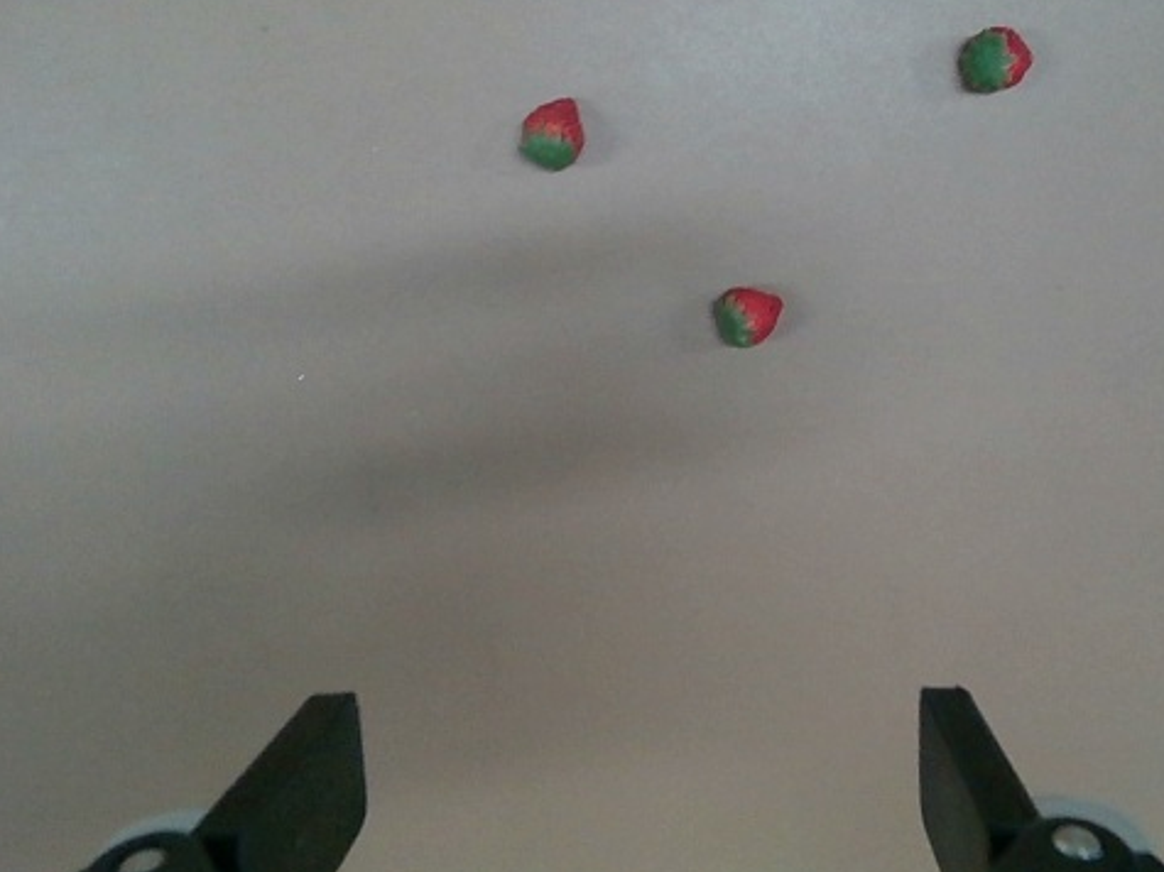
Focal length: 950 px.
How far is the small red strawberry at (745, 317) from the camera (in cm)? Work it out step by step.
Real size: about 3.5 cm
Endpoints: (714, 317), (778, 317)
Apparent size = 778 - 714 = 64 px
Depth = focal length * real size / apparent size = 950 * 3.5 / 64 = 52.0 cm
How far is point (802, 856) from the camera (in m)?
0.62
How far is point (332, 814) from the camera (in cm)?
13.8
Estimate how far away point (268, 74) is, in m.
0.49
